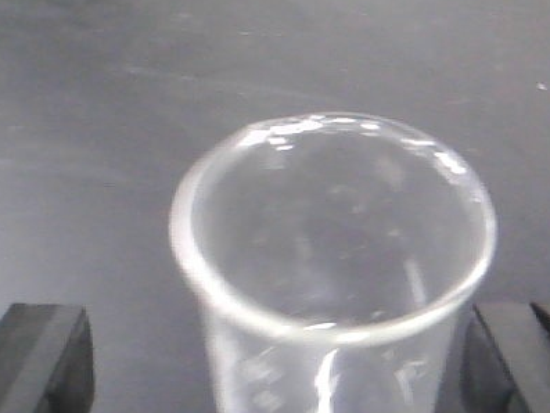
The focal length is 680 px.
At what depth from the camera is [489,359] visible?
100 millimetres

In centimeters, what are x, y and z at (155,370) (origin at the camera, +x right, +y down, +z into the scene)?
(-3.3, 4.5, 19.4)

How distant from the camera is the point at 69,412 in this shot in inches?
4.00

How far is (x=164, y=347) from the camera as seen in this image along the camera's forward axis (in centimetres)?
19.9

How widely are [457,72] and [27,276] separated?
0.618 feet

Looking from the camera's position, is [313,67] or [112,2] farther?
[112,2]

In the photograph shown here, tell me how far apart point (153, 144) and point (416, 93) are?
10.8cm

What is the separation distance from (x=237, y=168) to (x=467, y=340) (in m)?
0.058

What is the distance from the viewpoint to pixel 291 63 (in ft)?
0.977

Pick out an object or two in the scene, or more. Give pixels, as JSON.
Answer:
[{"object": "upright beaker", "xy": [334, 234]}]

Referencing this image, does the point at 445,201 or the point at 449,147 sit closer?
the point at 445,201

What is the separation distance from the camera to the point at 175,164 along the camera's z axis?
253mm

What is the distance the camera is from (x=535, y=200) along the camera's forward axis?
9.33 inches

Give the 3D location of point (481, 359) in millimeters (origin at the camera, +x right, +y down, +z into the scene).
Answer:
(31, 23, 104)

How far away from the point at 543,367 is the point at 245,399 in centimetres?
7.3

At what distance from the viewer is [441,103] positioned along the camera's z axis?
0.275m

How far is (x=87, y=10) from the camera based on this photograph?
0.333 m
